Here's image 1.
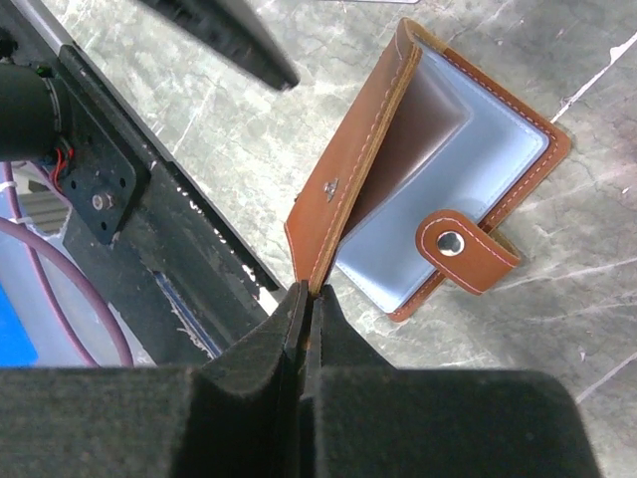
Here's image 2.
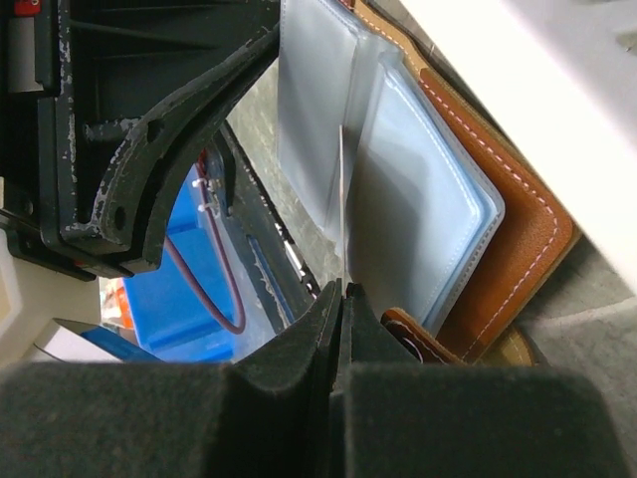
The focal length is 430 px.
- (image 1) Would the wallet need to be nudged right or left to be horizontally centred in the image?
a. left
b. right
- a
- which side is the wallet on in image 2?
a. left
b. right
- b
